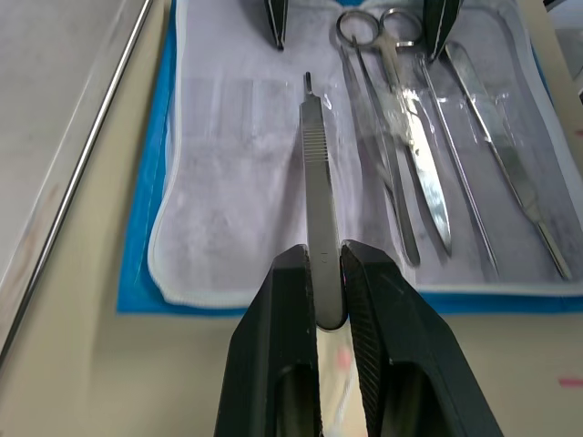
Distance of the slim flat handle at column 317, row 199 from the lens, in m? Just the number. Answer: 0.112
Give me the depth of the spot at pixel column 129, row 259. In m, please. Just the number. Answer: 0.121
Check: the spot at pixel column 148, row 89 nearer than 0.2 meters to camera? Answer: yes
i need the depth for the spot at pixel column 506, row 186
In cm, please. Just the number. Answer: 14.0
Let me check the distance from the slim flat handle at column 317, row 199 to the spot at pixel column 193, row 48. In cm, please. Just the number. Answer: 9.4
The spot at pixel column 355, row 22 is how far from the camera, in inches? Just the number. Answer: 6.8
